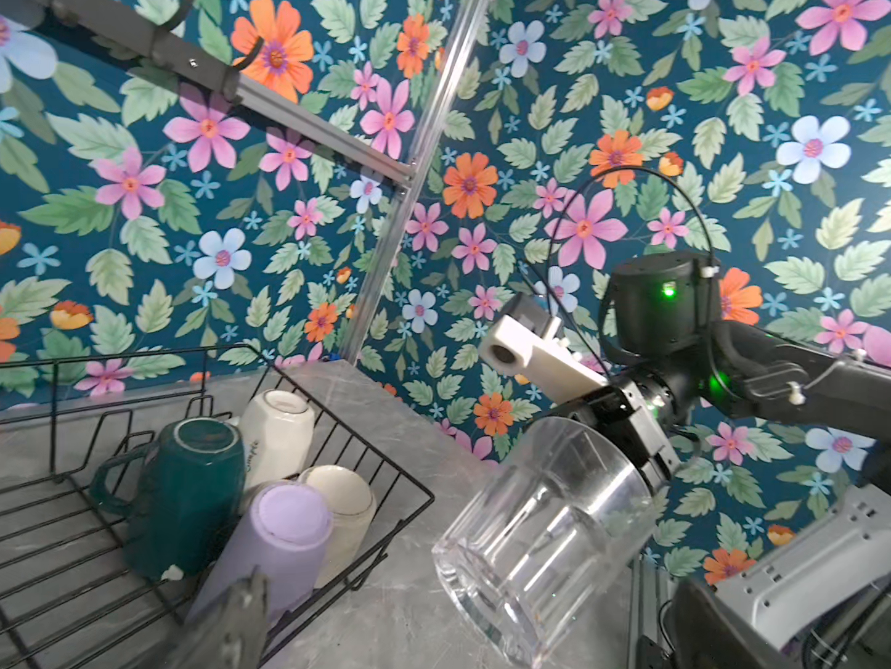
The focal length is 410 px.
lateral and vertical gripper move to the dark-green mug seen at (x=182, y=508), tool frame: 22.6 cm to the left, 15.6 cm down
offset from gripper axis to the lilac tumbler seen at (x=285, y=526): 12.6 cm to the left, 13.7 cm down
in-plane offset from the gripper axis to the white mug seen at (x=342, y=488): 12.4 cm to the left, 20.4 cm down
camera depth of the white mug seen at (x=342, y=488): 41.9 cm
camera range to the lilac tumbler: 29.1 cm
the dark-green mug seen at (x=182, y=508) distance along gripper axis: 18.9 cm
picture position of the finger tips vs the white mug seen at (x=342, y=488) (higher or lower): lower
